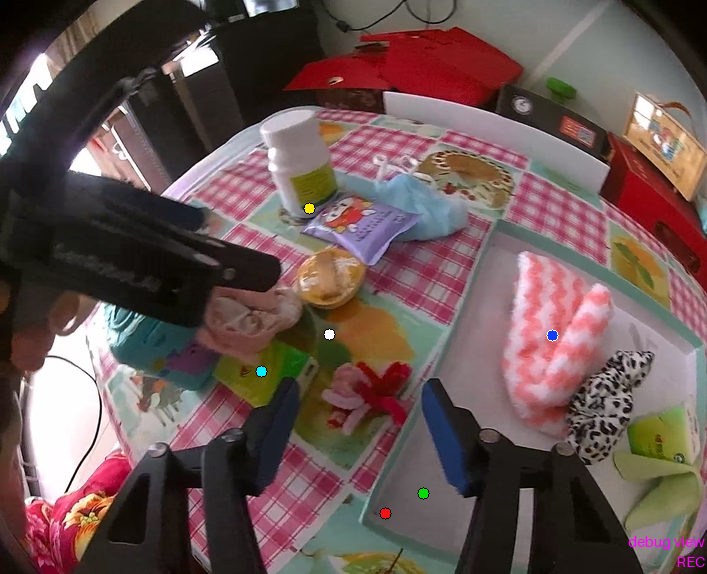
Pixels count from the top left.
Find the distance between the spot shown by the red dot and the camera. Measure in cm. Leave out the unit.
12.8

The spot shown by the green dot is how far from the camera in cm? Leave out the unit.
13.1

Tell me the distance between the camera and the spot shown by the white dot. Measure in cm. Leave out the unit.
19.3

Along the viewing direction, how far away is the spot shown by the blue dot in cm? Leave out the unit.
13.4

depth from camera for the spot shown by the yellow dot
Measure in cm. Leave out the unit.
24.7

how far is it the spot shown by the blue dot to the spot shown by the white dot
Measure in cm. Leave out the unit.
15.0

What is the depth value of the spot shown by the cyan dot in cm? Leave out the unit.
16.3

